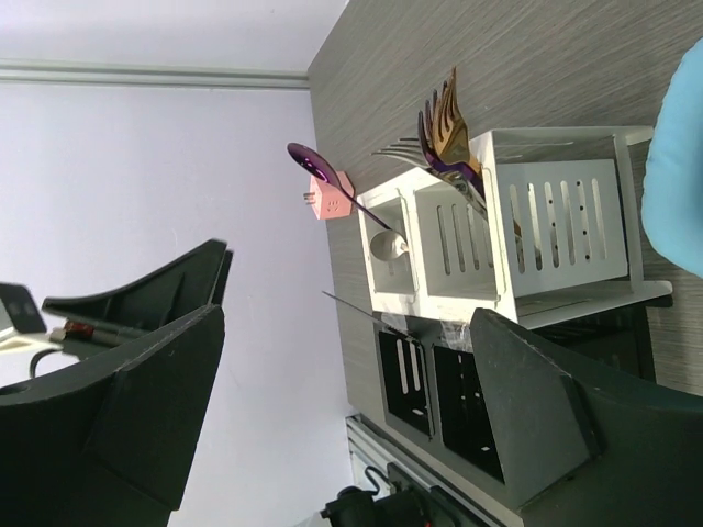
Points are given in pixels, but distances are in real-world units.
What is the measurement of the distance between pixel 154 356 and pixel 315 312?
2.654 feet

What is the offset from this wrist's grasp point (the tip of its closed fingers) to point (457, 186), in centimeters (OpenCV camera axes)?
(6.4, -6.3, 10.2)

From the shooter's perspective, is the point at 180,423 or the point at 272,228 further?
the point at 272,228

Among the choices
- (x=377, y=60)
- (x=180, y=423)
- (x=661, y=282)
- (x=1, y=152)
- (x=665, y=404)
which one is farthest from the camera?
(x=1, y=152)

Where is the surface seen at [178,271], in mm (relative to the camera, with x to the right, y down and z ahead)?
(-127, 6, 313)

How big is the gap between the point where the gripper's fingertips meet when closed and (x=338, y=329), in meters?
0.778

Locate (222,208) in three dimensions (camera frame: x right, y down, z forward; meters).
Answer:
(-0.256, -0.108, 0.842)

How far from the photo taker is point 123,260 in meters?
0.778

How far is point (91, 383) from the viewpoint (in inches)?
3.06

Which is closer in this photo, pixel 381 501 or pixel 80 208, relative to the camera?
pixel 381 501

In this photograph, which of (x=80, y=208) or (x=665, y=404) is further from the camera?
(x=80, y=208)

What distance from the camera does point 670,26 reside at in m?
0.255

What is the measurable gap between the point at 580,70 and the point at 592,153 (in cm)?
6.1

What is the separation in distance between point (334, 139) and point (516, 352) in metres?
0.731

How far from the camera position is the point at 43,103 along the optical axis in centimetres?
73.9

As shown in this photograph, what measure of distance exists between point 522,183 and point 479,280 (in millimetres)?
95

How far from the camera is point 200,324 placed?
0.417 ft

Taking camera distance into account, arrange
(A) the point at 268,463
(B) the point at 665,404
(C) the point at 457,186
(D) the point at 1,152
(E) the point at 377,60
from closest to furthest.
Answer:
(B) the point at 665,404, (C) the point at 457,186, (E) the point at 377,60, (D) the point at 1,152, (A) the point at 268,463

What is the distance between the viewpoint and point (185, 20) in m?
0.664

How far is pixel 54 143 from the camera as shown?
0.743 meters

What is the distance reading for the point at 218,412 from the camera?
82.9cm

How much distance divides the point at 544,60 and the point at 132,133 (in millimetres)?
721

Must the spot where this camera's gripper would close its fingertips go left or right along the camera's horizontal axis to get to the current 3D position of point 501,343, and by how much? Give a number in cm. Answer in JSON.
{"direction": "right", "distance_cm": 4.4}

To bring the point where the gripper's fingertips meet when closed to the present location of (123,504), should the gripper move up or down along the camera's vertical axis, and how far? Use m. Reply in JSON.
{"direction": "down", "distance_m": 0.031}

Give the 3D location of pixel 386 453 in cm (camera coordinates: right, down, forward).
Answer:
(5.7, 33.2, 74.5)

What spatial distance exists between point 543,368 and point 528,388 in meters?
0.010

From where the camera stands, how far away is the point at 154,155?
2.624ft
